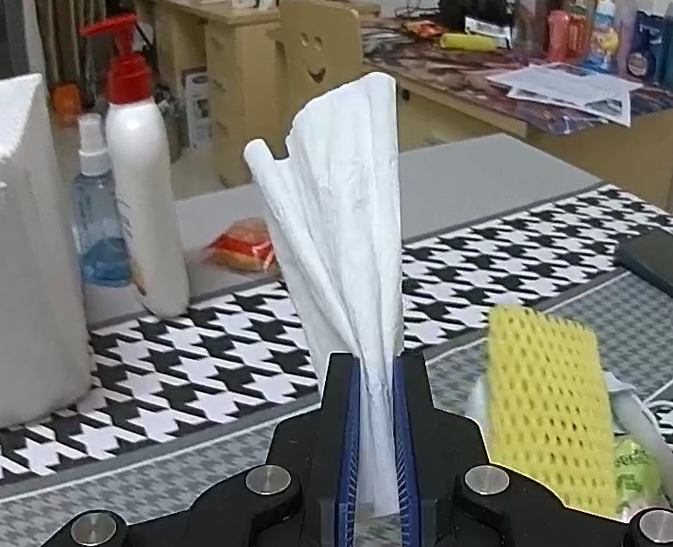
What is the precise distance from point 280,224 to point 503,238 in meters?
0.368

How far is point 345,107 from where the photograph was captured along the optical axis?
15.4 centimetres

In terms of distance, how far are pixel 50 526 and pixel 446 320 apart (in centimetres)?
27.8

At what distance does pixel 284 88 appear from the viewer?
1406 mm

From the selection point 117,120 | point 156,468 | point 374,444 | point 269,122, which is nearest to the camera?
point 374,444

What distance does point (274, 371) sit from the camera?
0.343m

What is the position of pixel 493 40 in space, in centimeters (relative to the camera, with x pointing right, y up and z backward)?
(35.9, 53.1, -119.0)

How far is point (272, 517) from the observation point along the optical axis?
7.8cm

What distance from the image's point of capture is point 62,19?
3.018 meters

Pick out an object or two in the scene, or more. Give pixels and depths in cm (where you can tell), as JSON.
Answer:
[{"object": "folded white tissue", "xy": [345, 217], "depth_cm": 13.8}, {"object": "yellow mesh sleeve", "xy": [544, 411]}]

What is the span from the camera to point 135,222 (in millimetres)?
344

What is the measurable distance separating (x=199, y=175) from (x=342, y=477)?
7.977ft

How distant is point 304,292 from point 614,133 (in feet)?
2.982

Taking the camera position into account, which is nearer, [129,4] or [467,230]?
[467,230]

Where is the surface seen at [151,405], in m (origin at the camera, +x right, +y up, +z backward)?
(-0.108, -0.078, -0.315)

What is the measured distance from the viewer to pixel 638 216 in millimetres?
509

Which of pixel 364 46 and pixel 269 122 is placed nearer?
pixel 364 46

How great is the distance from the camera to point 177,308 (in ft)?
1.257
